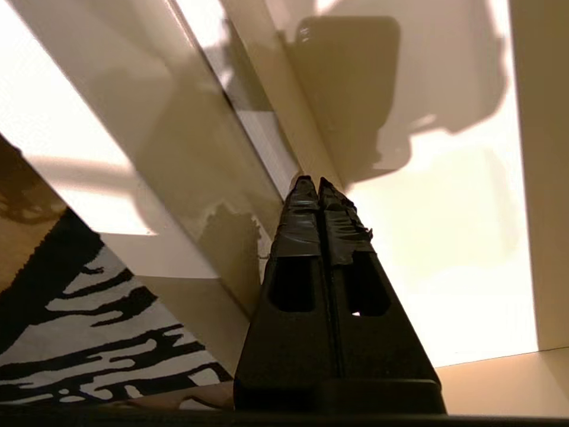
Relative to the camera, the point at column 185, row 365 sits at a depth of 89.0 centimetres.
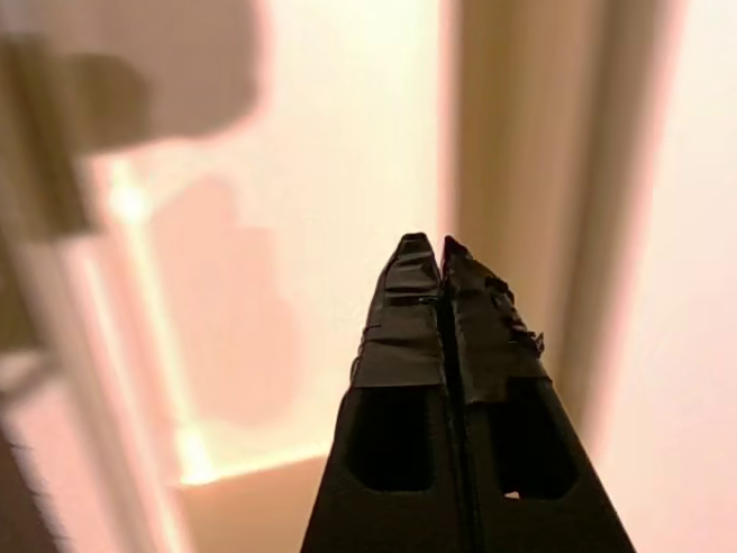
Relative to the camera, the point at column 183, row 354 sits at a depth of 35.8 centimetres.
